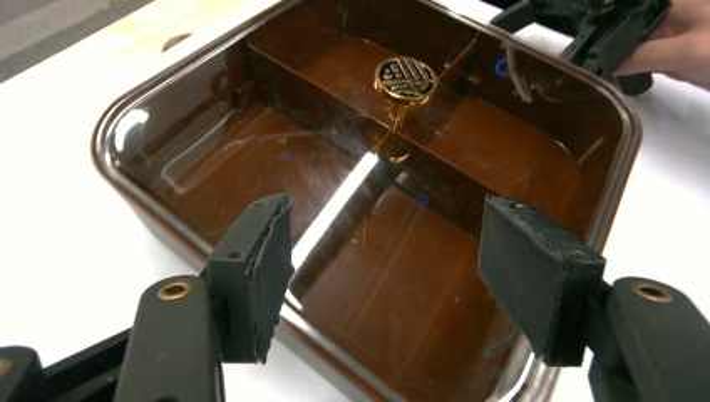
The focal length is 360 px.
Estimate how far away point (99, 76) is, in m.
0.300
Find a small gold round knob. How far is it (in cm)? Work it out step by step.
Pixel: (406, 79)
Edge pixels: (377, 65), (433, 93)
Size in the image = √((433 - 377)² + (93 - 65)²) = 63 px
True size ≈ 3.4 cm
Distance = focal length × true size / size in the image = 360 × 3.4 / 63 = 19.4 cm
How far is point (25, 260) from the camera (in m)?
0.213
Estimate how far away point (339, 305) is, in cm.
21.2
